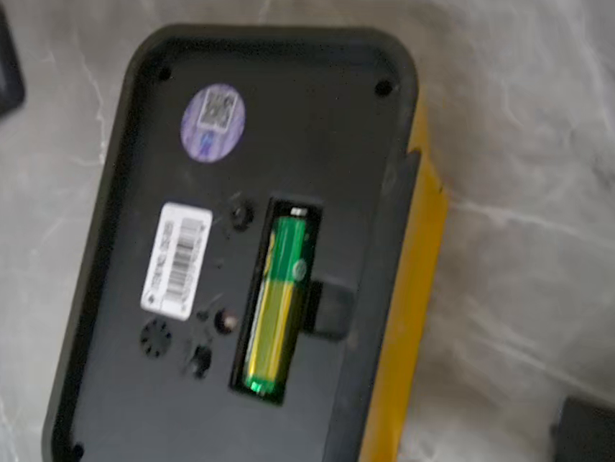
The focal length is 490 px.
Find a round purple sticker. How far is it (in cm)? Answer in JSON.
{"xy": [215, 114], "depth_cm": 15.4}
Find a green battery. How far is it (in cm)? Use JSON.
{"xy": [273, 332], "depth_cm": 14.0}
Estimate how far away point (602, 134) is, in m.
0.148
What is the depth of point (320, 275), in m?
0.137
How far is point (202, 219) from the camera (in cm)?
15.2
